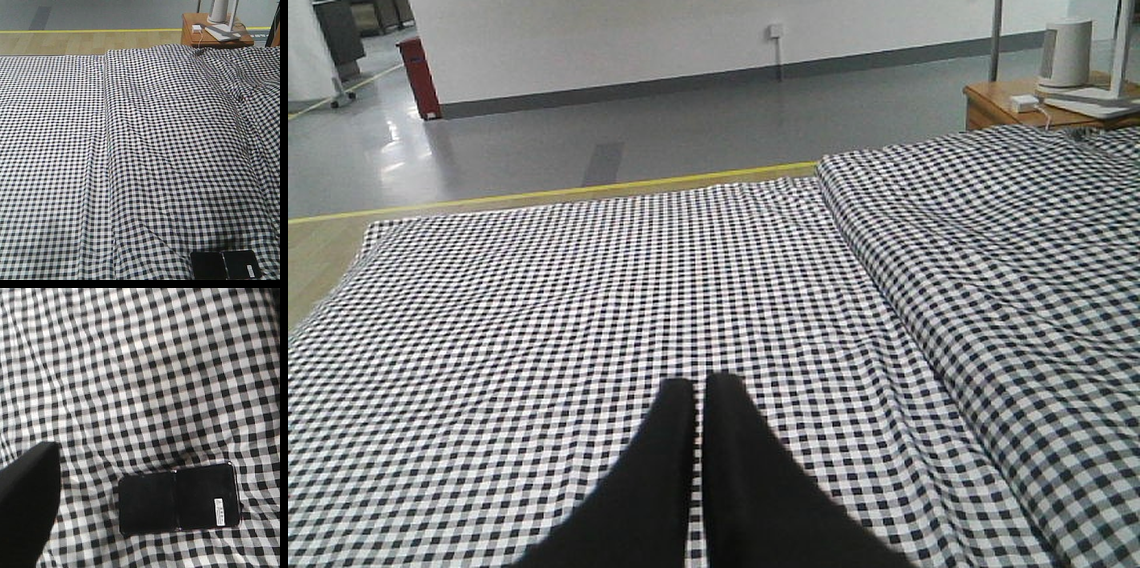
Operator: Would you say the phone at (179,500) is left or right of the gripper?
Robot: left
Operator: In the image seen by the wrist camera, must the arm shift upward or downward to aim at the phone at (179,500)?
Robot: down
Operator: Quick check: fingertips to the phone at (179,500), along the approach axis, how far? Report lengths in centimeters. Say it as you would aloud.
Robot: thirty-three centimetres
